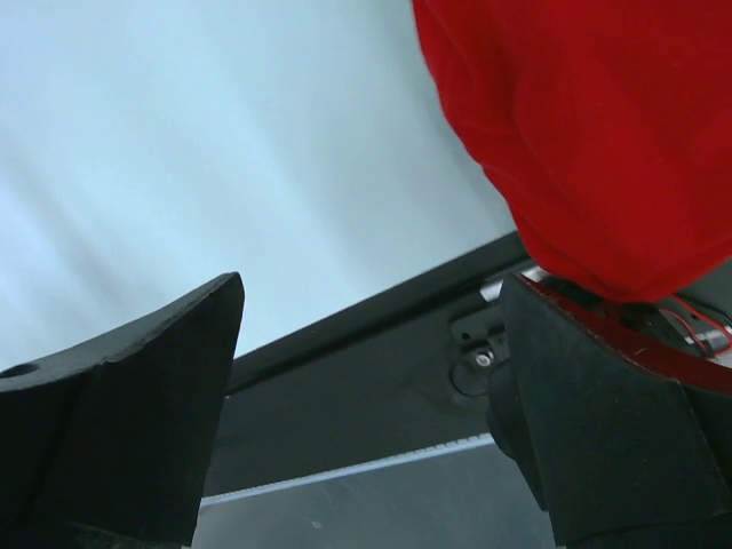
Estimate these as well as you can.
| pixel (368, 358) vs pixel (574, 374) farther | pixel (368, 358) |
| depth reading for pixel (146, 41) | 38.3 centimetres |
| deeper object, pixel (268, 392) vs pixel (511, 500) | pixel (268, 392) |
